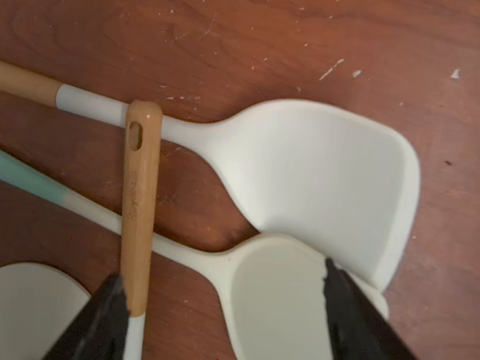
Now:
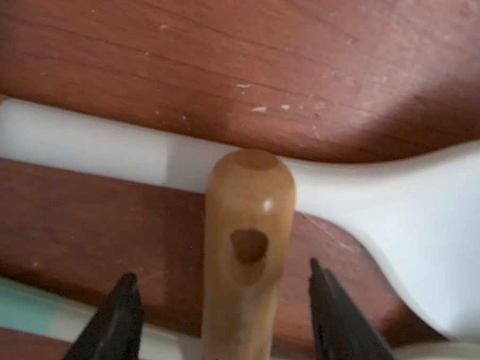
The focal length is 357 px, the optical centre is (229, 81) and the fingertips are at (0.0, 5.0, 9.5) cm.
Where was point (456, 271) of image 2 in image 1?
[257, 182]
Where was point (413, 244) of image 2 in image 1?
[235, 166]
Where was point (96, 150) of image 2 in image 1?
[96, 108]
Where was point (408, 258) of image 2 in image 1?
[235, 177]
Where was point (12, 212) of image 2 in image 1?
[59, 144]
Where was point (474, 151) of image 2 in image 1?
[254, 108]
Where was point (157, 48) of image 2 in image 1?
[128, 68]
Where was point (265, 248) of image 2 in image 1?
[141, 133]
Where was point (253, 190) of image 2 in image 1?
[140, 107]
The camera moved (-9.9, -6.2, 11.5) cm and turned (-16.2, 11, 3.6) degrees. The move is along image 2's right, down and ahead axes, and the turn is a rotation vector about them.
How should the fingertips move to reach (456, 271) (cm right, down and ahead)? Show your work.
In image 1: (257, 182)
Lens distortion: small
Corrected for the turn = (257, 182) rotated by (16.2, -11, -3.6) degrees = (191, 79)
Shift in x = 191 - 456 = -265 px
Pixels from centre = 191 - 229 = -38 px
Depth = (focal length * move right - pixels from centre * move ahead) / shift = (357 * (-9.9) - (-38) * 11.5) / (-265) = (-3534.3 - (-437)) / (-265) = -3097.3 / (-265) = 11.7 cm
Right of the camera: about 7.5 cm
Down from the camera: about 5.8 cm
Offset = (right, down, depth) - fingertips = (7.5, 5.8, 11.7) - (0.0, 5.0, 9.5) = (7.5, 0.8, 2.2) cm
Between the fingers? no
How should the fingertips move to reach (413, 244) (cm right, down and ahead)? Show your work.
In image 1: (235, 166)
Lens distortion: small
Corrected for the turn = (235, 166) rotated by (16.2, -11, -3.6) degrees = (168, 65)
Shift in x = 168 - 413 = -245 px
Pixels from centre = 168 - 229 = -61 px
Depth = (focal length * move right - pixels from centre * move ahead) / shift = (357 * (-9.9) - (-61) * 11.5) / (-245) = (-3534.3 - (-701.5)) / (-245) = -2832.8 / (-245) = 11.6 cm
Right of the camera: about 6.0 cm
Down from the camera: about 5.0 cm
Offset = (right, down, depth) - fingertips = (6.0, 5.0, 11.6) - (0.0, 5.0, 9.5) = (6.0, 0.0, 2.1) cm
Between the fingers? no
